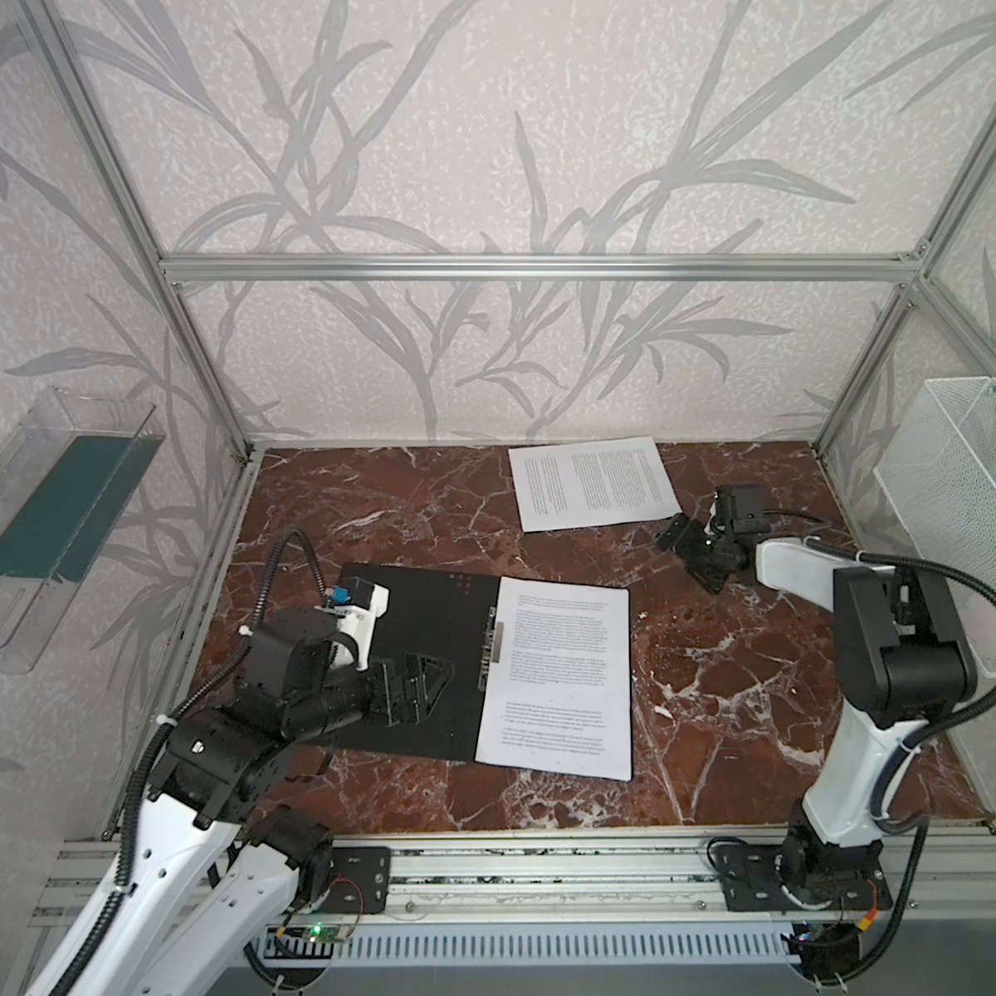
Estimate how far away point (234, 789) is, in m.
0.460
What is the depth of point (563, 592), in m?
1.020
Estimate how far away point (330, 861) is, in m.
0.687
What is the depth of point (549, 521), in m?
1.124
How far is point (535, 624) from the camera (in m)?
0.981
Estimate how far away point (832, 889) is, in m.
0.697
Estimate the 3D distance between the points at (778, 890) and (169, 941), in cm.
66.9
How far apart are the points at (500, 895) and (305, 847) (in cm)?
25.7
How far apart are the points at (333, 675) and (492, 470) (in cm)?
66.3
